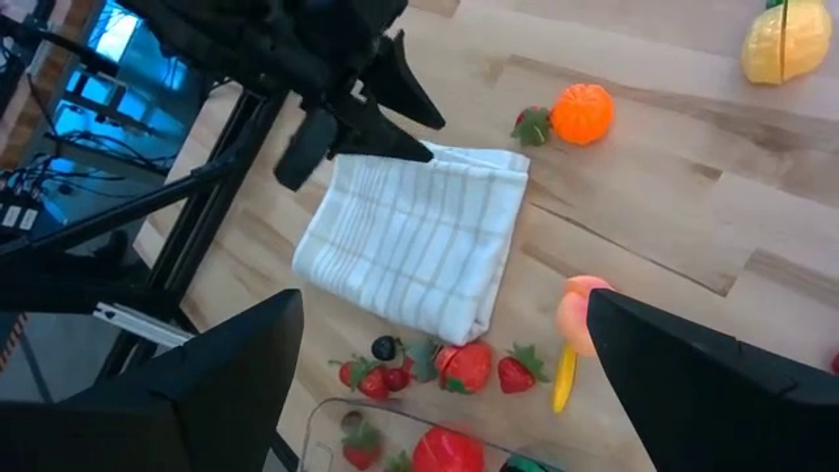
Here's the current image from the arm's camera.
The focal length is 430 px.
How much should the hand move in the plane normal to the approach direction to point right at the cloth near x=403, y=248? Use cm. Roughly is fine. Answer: 3 cm to the left; 11 cm down.
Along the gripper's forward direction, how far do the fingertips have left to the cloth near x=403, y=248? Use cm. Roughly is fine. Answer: Around 30 cm.
